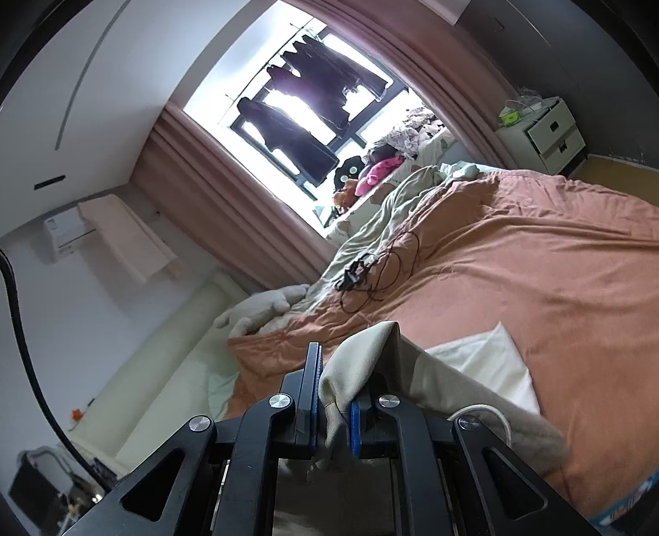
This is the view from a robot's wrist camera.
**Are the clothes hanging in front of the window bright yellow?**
No, the clothes hanging in front of the window are dark.

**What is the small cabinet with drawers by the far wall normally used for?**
It is used for storing small belongings and setting things on top.

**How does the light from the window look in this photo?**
Very bright and overexposed

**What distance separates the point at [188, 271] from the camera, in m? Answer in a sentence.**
The point at [188, 271] sits about 2.02 m away.

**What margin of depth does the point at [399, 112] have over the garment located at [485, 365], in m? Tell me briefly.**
Roughly 1.92 m.

